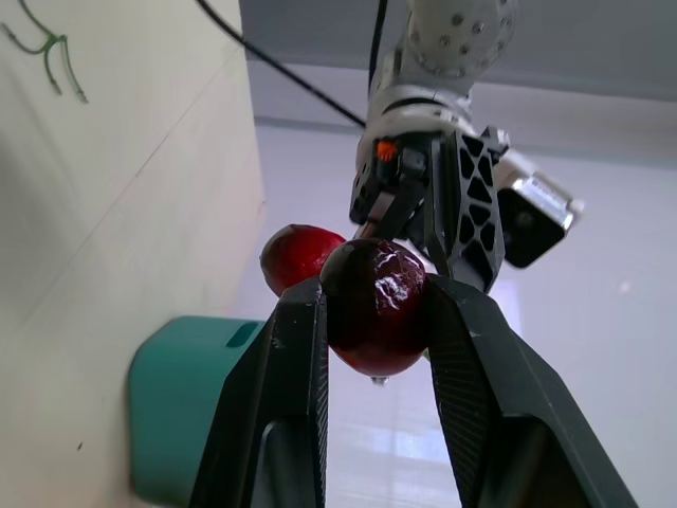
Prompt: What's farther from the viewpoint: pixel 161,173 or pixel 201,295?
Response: Pixel 201,295

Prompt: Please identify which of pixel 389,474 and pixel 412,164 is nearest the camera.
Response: Pixel 412,164

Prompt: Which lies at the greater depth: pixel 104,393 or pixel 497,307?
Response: Pixel 104,393

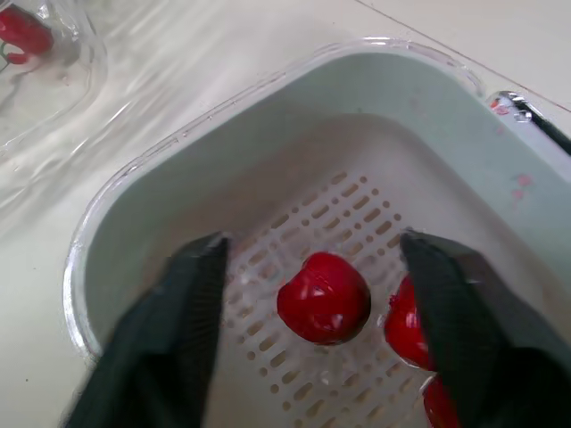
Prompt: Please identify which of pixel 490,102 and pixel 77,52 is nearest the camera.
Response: Pixel 490,102

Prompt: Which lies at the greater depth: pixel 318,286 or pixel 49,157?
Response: Pixel 49,157

